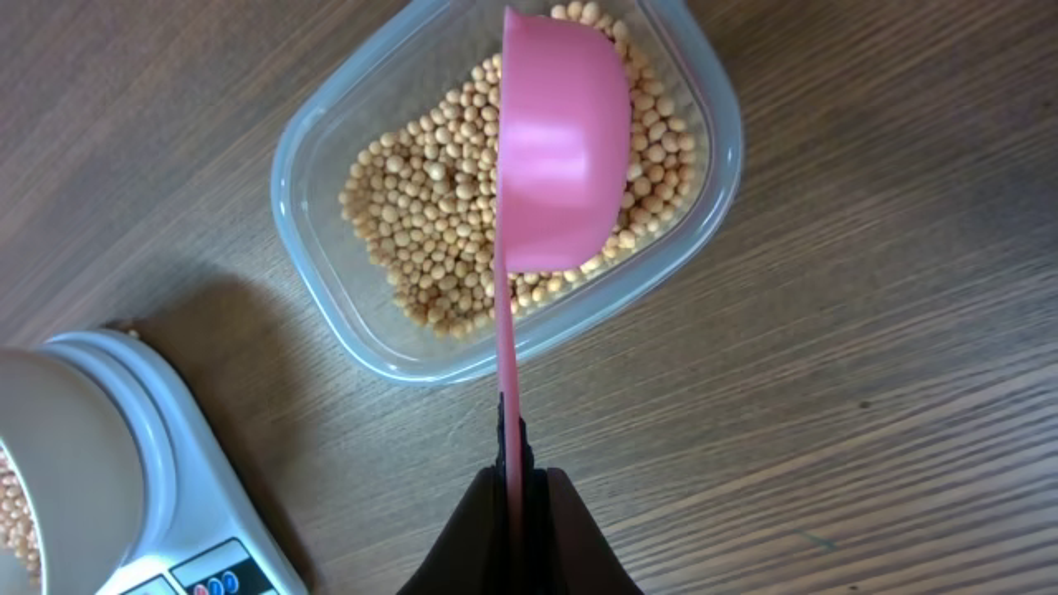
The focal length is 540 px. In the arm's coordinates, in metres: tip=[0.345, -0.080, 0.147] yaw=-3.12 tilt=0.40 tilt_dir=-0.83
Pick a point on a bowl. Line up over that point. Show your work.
Bowl: pixel (435, 40)
Where the gripper would land: (617, 330)
Gap right in the picture ≈ -0.060 m
Gap up in the picture ≈ 0.111 m
Picture right, in the arm's axes = (cos(yaw), sin(yaw)) = (cos(-3.12), sin(-3.12)) = (-1.000, -0.022)
Picture up, in the arm's axes = (-sin(yaw), cos(yaw)) = (0.022, -1.000)
Move = gap right × picture right + gap up × picture up = -0.060 × (-1.000, -0.022) + 0.111 × (0.022, -1.000) = (0.062, -0.110) m
New position = tip + move = (0.345, -0.080) + (0.062, -0.110) = (0.407, -0.190) m
Length of the move = √(0.062² + (-0.110)²) = 0.126 m
Lined up before moving (within 0.02 m)? 0.126 ≥ 0.02, so no
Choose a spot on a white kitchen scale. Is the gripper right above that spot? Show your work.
White kitchen scale: pixel (204, 552)
Where the gripper would land: (617, 330)
Gap right in the picture ≈ -0.237 m
Gap up in the picture ≈ -0.146 m
Picture right, in the arm's axes = (cos(yaw), sin(yaw)) = (cos(-3.12), sin(-3.12)) = (-1.000, -0.022)
Picture up, in the arm's axes = (-sin(yaw), cos(yaw)) = (0.022, -1.000)
Move = gap right × picture right + gap up × picture up = -0.237 × (-1.000, -0.022) + (-0.146) × (0.022, -1.000) = (0.234, 0.151) m
New position = tip + move = (0.345, -0.080) + (0.234, 0.151) = (0.579, 0.071) m
Length of the move = √(0.234² + 0.151²) = 0.278 m
Lined up (within 0.02 m)? 0.278 ≥ 0.02, so no
